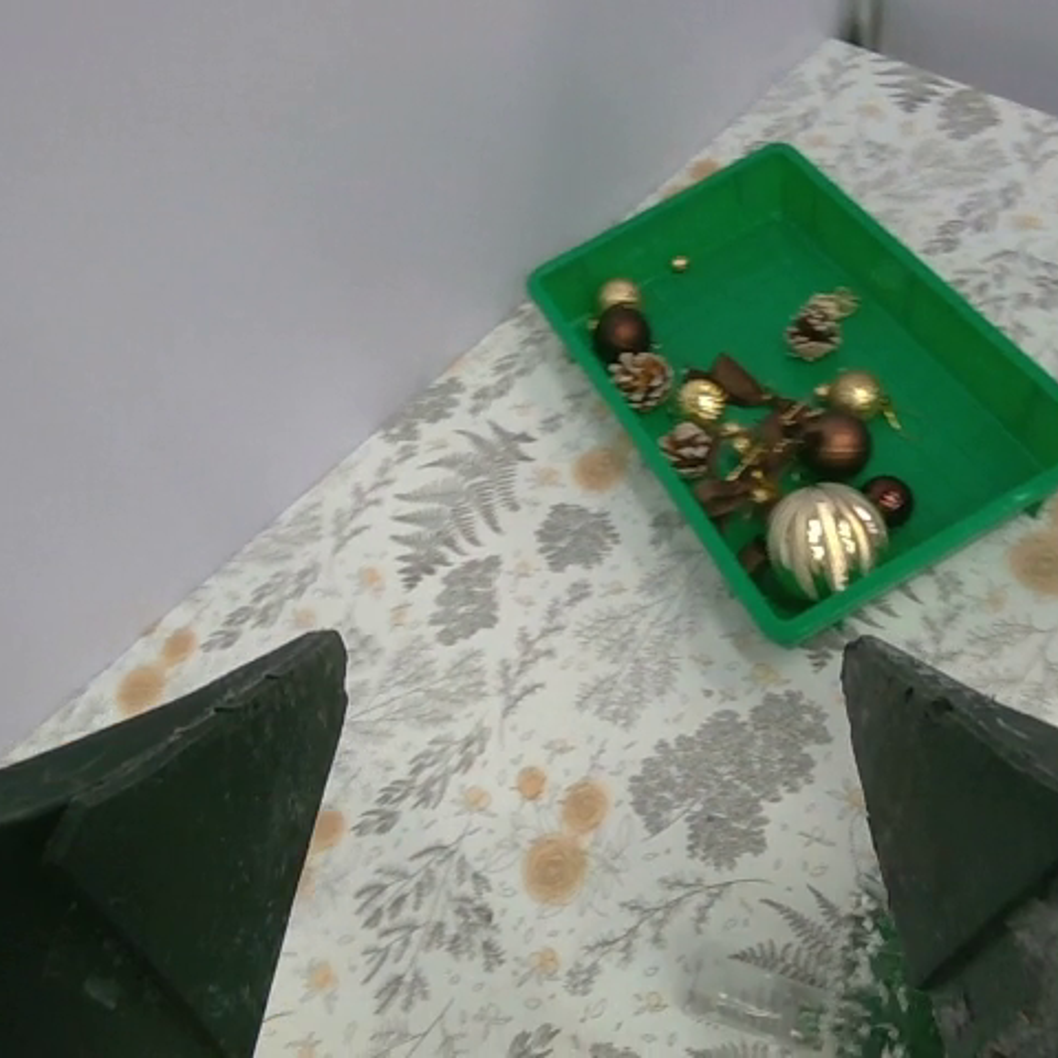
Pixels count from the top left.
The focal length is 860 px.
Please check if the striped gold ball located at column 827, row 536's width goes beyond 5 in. no
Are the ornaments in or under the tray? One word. In
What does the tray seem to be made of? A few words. Plastic
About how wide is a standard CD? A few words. About 12 centimetres
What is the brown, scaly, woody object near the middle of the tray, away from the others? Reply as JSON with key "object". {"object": "pine cone"}
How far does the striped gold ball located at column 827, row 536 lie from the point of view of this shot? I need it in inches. 20.2 in
